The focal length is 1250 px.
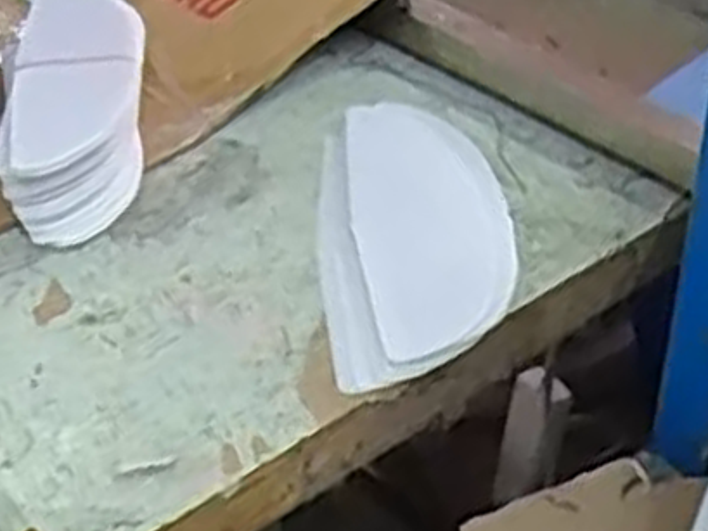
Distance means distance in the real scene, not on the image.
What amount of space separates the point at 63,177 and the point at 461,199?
216 mm

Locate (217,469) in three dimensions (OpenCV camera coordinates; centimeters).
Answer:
(-6.0, 8.9, 54.4)

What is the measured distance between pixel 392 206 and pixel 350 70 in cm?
16.9

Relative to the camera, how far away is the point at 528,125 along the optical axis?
76.2 centimetres

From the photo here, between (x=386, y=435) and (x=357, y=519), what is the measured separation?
774mm

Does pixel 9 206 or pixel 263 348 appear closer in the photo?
pixel 263 348

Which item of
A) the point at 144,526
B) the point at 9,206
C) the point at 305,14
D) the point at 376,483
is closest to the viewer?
the point at 144,526

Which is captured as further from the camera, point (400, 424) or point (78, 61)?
point (78, 61)

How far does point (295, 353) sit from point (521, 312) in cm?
11.4

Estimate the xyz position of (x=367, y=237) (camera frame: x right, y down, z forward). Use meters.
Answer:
(0.007, -0.015, 0.662)

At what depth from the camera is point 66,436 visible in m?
0.564

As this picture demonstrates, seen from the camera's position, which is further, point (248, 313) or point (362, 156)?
point (362, 156)

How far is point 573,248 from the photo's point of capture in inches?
26.16

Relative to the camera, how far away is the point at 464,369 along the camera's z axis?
0.605m

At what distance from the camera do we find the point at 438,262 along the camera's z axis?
2.075ft

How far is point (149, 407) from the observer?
579mm

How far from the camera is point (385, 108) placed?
0.775 metres

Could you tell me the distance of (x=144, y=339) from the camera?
61.8 centimetres

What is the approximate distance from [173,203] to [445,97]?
0.629 feet

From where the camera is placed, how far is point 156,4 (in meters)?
0.856

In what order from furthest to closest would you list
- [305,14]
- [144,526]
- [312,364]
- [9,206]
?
[305,14], [9,206], [312,364], [144,526]

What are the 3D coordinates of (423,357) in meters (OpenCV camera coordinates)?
(0.032, 0.042, 0.584)

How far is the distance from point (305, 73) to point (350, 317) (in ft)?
0.788
